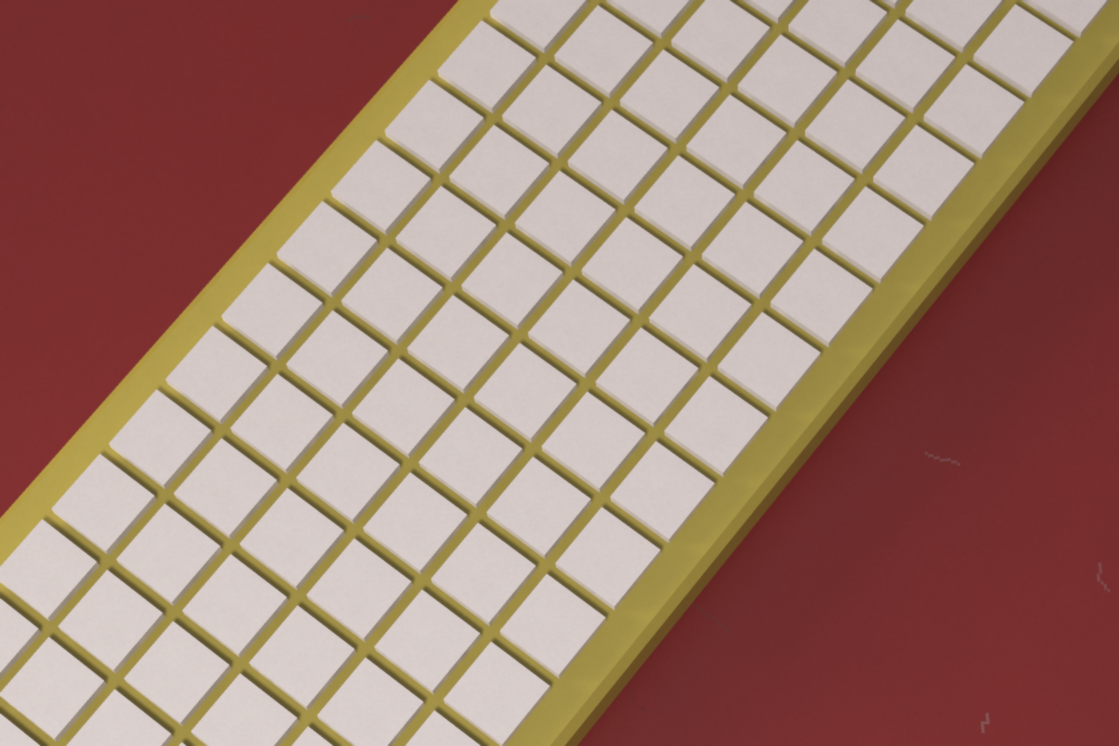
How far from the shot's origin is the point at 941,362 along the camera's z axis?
2.330ft

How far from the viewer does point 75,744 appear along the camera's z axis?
672 millimetres

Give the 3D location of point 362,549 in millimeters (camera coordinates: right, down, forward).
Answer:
(-42, 38, 684)

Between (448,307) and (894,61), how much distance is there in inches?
4.56

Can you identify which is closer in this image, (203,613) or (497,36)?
(203,613)

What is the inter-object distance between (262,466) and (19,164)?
0.338ft

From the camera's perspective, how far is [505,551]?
68.2cm

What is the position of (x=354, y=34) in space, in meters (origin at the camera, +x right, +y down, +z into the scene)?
(-0.048, -0.080, 0.749)

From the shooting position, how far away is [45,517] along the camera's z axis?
27.33 inches

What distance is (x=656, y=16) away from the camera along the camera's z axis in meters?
0.727

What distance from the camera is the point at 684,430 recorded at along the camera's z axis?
69.0cm

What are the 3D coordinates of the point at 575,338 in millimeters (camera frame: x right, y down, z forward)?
(4, -8, 699)

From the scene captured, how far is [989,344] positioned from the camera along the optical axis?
0.711 m

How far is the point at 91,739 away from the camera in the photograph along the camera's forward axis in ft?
2.205

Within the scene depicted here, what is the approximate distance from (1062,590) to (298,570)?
0.165 meters

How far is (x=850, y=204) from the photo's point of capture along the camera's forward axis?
0.710 m

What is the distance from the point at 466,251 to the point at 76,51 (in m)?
0.114

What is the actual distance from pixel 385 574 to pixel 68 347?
99mm

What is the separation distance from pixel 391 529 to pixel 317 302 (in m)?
0.056
